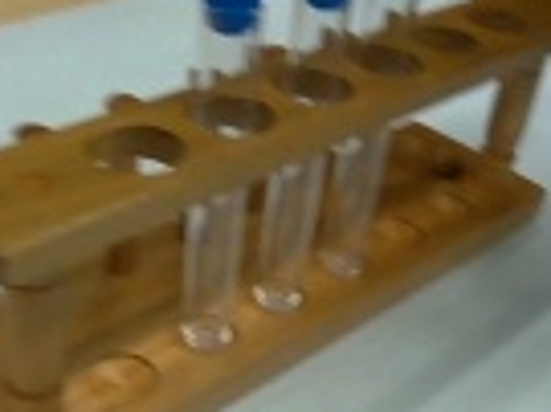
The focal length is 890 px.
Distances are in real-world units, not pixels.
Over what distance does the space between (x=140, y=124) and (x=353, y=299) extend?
103 millimetres

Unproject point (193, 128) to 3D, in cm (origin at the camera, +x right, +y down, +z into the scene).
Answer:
(-2.0, -1.8, 21.1)

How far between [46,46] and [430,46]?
22.0cm

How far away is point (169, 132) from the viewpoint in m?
0.209

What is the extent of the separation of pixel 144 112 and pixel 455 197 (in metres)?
0.162

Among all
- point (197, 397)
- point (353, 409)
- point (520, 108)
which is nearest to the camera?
point (197, 397)

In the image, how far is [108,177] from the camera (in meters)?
0.189

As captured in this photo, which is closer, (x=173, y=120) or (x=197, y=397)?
(x=173, y=120)

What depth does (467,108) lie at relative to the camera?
437mm

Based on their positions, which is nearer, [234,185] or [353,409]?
[234,185]

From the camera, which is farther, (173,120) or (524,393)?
(524,393)

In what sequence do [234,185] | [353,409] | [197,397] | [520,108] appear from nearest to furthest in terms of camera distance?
[234,185] → [197,397] → [353,409] → [520,108]

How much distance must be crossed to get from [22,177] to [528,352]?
0.599ft

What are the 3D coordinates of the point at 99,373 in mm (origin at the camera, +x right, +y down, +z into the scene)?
(-48, 46, 237)

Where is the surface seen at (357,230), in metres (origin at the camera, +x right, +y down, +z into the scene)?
(0.026, 0.008, 0.285)

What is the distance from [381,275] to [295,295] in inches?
1.42

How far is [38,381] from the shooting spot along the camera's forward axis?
205 mm

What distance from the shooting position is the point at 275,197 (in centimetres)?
25.4

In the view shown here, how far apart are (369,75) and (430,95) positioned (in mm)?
19

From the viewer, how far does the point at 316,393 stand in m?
0.264

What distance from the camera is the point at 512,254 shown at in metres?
0.339

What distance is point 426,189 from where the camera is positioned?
341mm

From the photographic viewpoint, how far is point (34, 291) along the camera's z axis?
190 mm
